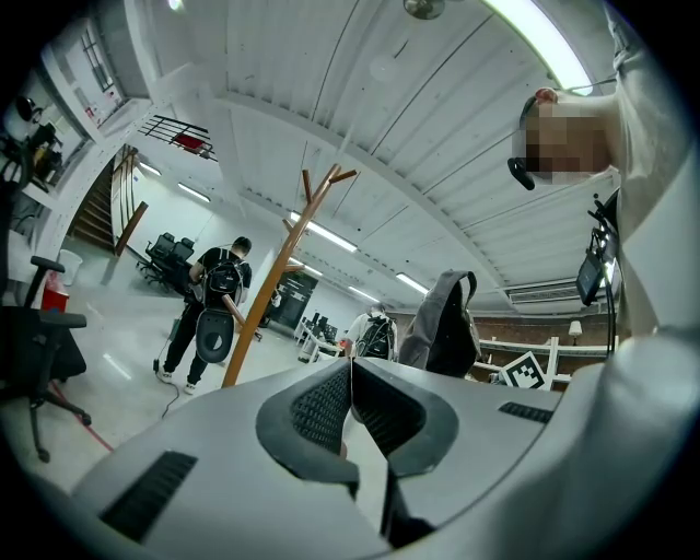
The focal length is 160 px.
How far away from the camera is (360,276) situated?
4.783m

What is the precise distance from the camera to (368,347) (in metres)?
1.469

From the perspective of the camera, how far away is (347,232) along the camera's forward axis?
123.03 inches

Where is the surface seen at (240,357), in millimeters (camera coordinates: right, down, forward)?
(-266, 193, 339)

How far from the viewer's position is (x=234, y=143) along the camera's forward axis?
1.775m

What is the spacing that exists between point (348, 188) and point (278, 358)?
3645 mm

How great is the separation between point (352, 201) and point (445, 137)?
4.859ft

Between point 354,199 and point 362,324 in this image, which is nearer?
point 362,324

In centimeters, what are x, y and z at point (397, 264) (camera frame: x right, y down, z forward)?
(104.3, -30.2, 346.6)

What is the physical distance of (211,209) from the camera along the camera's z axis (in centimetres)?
345.0

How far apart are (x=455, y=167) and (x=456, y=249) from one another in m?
1.334

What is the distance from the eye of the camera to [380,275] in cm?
412.6

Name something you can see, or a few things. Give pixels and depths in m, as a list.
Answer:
- stand (272, 289): 0.397 m
- cap (443, 322): 0.265 m

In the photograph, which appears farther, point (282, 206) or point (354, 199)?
point (282, 206)

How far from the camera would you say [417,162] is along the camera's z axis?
4.574 feet

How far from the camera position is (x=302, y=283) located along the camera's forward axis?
17.358 ft

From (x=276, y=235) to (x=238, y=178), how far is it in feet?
5.756

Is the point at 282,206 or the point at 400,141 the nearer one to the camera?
the point at 400,141
